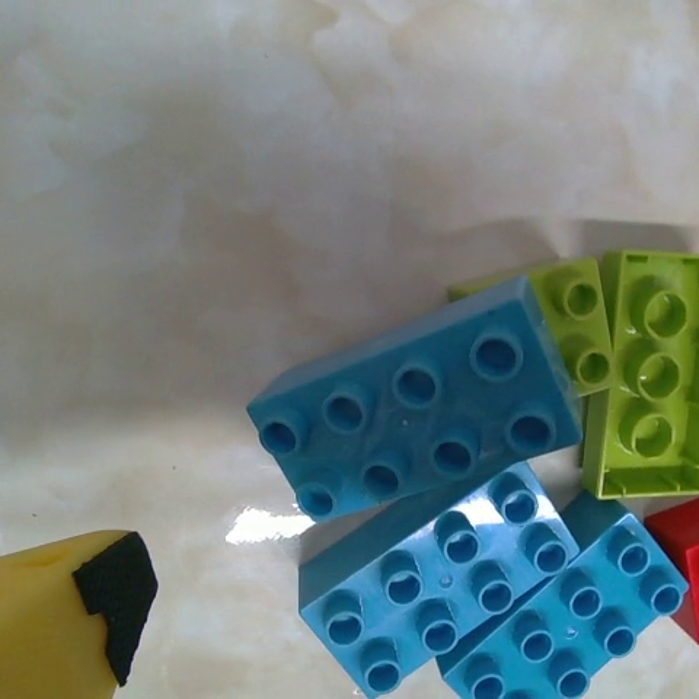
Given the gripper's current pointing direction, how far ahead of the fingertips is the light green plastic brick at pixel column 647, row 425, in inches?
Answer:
2.4 in
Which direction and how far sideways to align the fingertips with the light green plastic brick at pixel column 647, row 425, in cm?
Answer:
5.8 cm to the right
